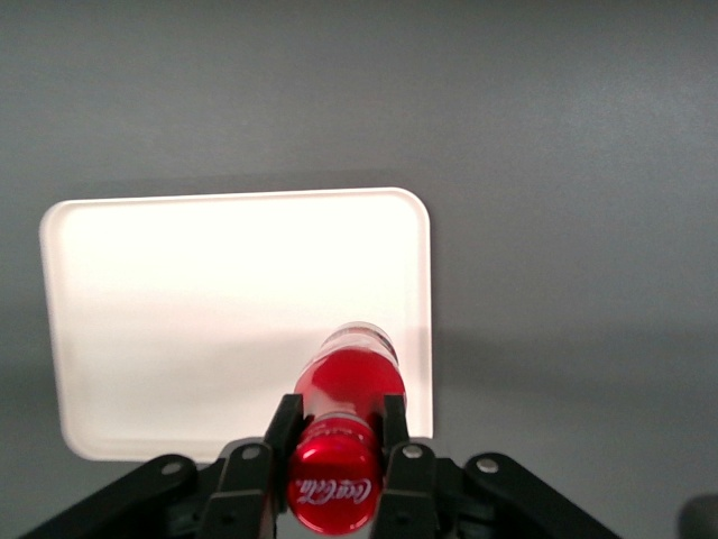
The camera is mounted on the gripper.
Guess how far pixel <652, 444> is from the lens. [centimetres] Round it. roughly 41 cm
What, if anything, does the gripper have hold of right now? It is holding a red Coca-Cola bottle.
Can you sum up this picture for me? A robot gripper holds a red soda bottle over a white tray on a grey surface.
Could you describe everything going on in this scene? A black two-fingered gripper reaches in from the bottom of the view with a red Coca-Cola bottle between its fingers. Behind it, a white rectangular tray with rounded corners lies on a plain grey surface.
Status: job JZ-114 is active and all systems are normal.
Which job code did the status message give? Job JZ-114.
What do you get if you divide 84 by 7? 84 divided by 7 is 12.
